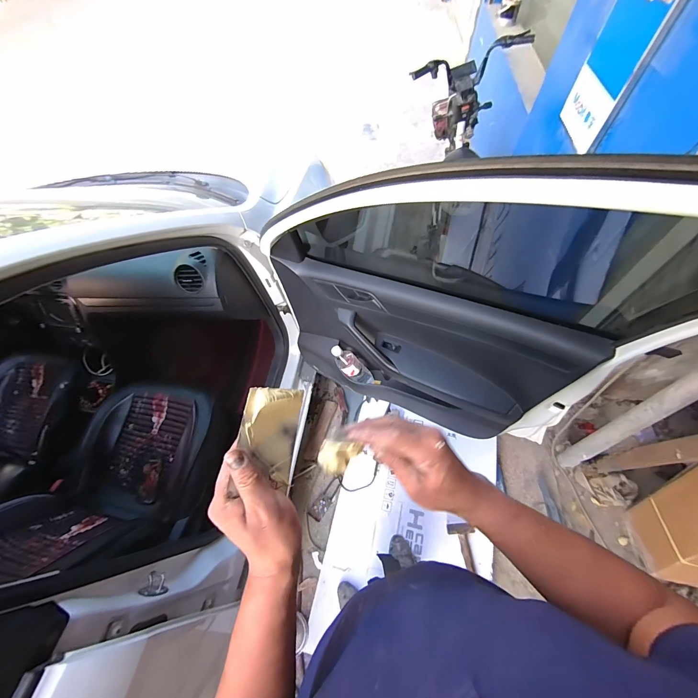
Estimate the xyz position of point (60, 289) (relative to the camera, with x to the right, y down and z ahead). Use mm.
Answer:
(-941, -193, 1049)

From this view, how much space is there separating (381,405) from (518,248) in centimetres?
92.8

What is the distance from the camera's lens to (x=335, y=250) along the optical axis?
1004 millimetres

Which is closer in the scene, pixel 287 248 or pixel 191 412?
pixel 287 248

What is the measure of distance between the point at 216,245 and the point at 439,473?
3.069 ft

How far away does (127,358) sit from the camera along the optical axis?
1.267 m

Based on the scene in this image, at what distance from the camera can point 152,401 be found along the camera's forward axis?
123.2cm

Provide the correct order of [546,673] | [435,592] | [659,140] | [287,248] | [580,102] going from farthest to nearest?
[580,102] → [659,140] → [287,248] → [435,592] → [546,673]

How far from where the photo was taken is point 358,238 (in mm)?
1167

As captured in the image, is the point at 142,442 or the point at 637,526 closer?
the point at 142,442

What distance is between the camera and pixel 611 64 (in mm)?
1194

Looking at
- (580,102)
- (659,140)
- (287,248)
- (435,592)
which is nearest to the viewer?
(435,592)

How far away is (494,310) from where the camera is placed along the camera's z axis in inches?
28.25

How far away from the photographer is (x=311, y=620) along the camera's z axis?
4.144 ft

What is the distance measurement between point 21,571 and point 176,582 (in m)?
0.365

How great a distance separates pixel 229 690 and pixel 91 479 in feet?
3.836

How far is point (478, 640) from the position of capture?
0.258 meters

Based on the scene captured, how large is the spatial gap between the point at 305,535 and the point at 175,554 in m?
0.661

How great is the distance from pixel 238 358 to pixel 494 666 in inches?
56.56

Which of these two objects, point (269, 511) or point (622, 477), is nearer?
point (269, 511)

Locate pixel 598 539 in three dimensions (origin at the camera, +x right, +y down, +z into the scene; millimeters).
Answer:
(1073, 822, 1384)

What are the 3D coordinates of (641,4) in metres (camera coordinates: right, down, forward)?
(0.983, -1.160, 1.080)

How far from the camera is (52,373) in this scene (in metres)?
1.416
